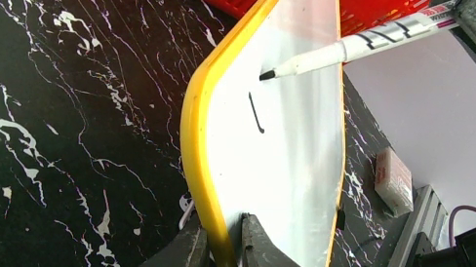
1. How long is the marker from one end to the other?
7.9 cm.
